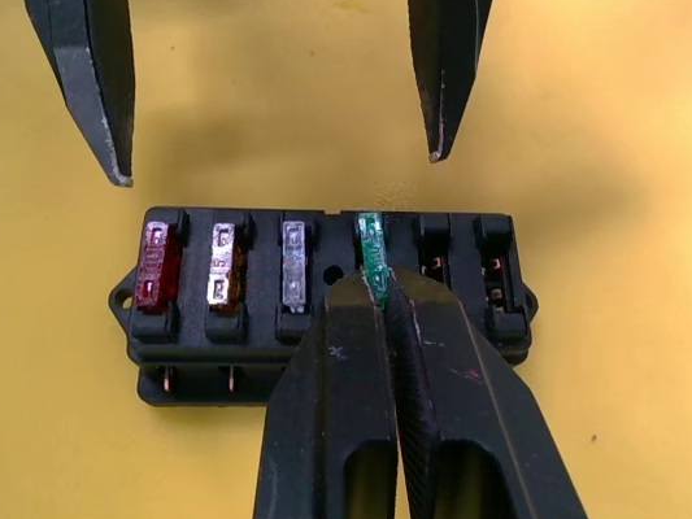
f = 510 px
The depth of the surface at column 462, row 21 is 116 millimeters.
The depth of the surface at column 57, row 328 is 134 millimeters.
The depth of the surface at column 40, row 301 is 136 millimeters.
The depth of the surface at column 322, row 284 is 120 millimeters.
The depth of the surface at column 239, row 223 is 123 millimeters.
